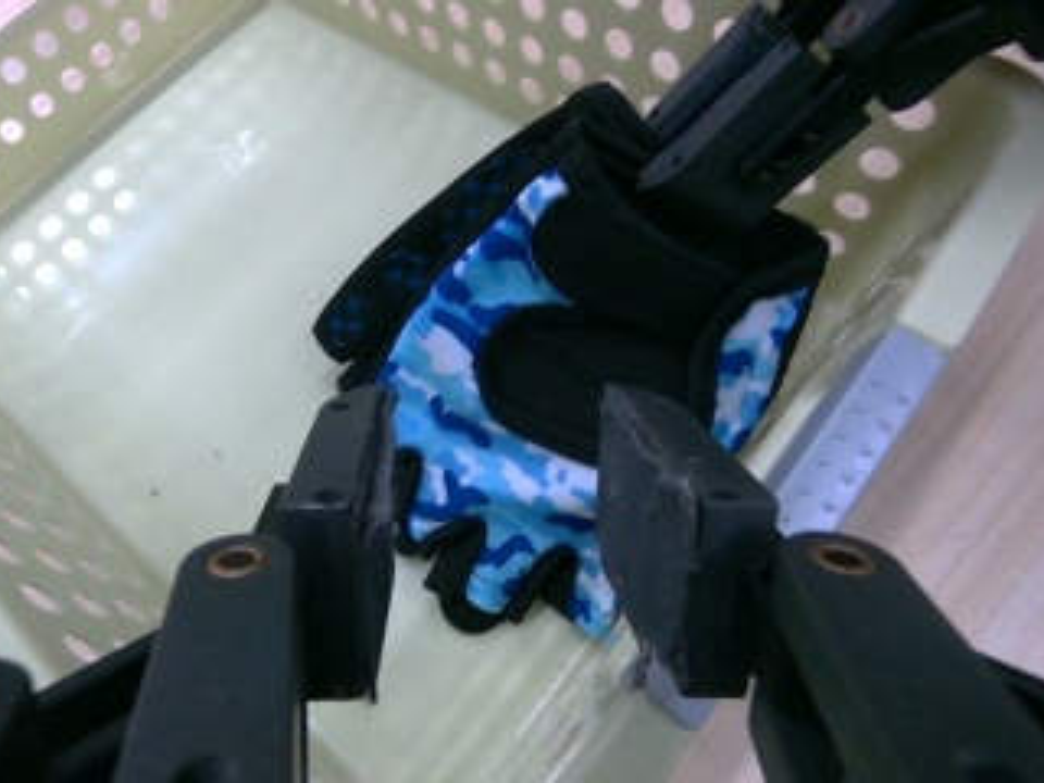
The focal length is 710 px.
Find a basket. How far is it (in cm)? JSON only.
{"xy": [63, 230], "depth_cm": 26.6}
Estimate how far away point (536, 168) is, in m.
0.159
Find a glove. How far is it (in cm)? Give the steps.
Location: (539, 295)
Edge pixels: (406, 553), (654, 209)
Apparent span = sqrt((654 - 406)^2 + (553 - 209)^2) = 424 px
True span ≈ 10.7 cm
Distance = focal length * true span / apparent span = 710 * 10.7 / 424 = 17.9 cm
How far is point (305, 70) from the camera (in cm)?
28.1
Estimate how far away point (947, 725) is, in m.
0.045
